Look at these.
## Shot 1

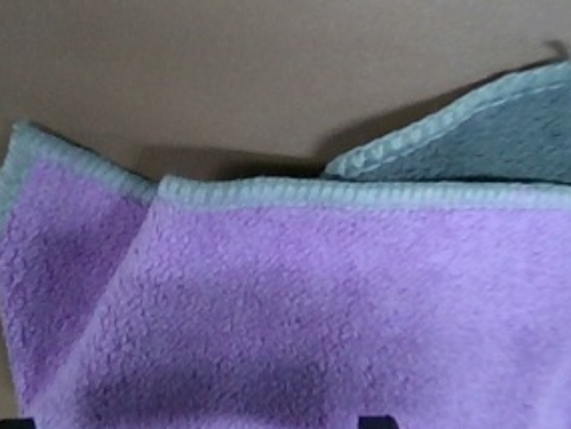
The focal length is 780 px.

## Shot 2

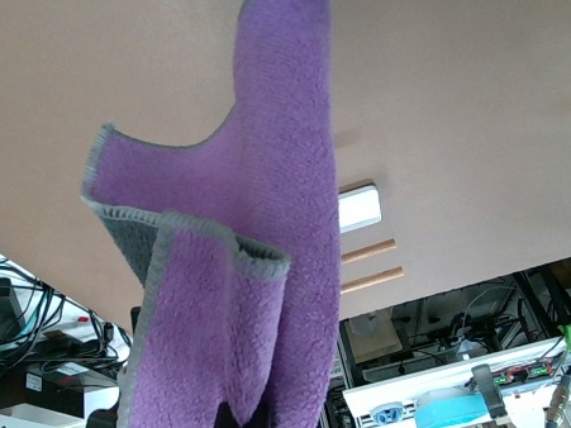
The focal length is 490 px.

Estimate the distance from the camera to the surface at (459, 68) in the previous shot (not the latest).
I'd estimate 169 mm.
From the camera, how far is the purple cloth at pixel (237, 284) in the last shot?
The purple cloth at pixel (237, 284) in the last shot sits about 136 mm away.
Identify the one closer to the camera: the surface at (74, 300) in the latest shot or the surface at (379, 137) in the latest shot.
The surface at (379, 137) in the latest shot is closest.
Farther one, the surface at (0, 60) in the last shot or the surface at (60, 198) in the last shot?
I'd go with the surface at (60, 198) in the last shot.
